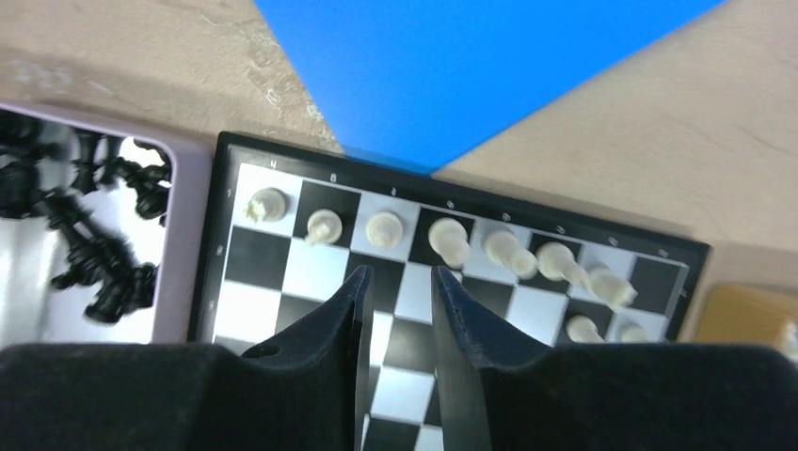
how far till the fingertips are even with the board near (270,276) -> Roughly 38 millimeters
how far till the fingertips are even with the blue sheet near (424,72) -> Roughly 122 millimeters
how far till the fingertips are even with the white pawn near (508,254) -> Roughly 42 millimeters
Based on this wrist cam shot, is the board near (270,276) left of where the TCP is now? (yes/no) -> Yes
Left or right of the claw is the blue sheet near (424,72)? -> Right
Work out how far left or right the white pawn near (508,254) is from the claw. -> Right by 54 millimeters
